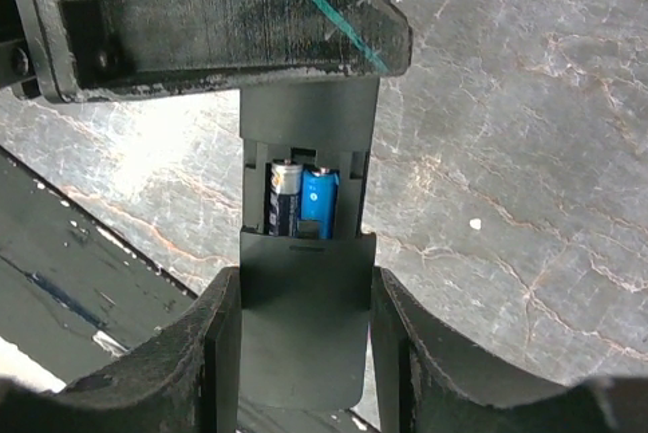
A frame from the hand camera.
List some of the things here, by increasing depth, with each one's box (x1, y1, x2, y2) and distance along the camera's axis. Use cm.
- black battery: [268, 161, 303, 237], 15.2 cm
- blue battery: [300, 169, 339, 239], 15.3 cm

